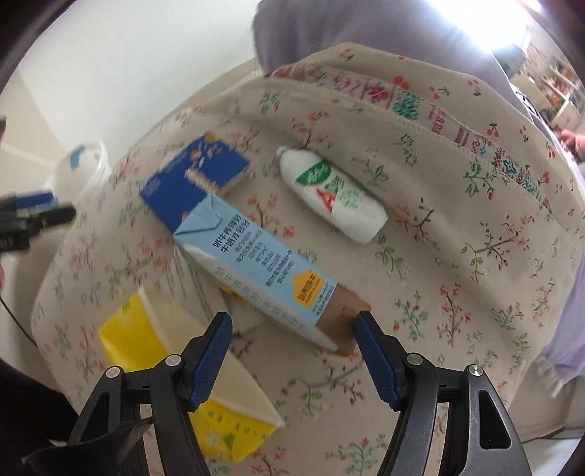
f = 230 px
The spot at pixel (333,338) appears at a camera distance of 116 mm.
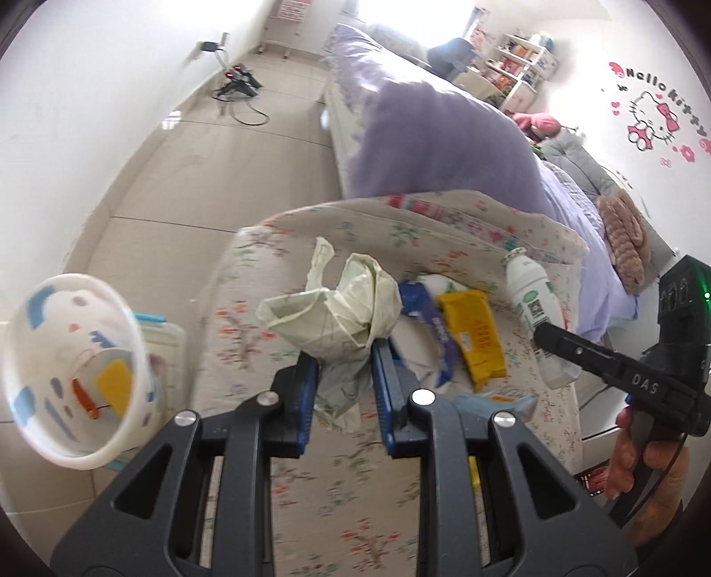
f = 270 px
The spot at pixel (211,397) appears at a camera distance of 176 mm.
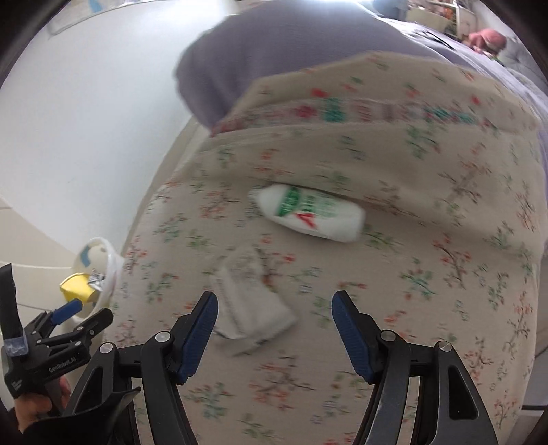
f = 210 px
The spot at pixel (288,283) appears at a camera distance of 196 mm.
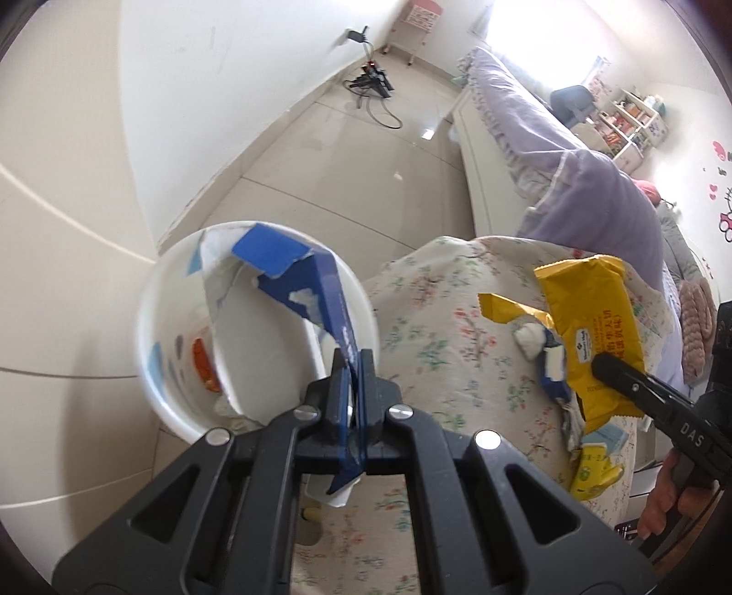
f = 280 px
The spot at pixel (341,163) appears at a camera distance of 807 mm.
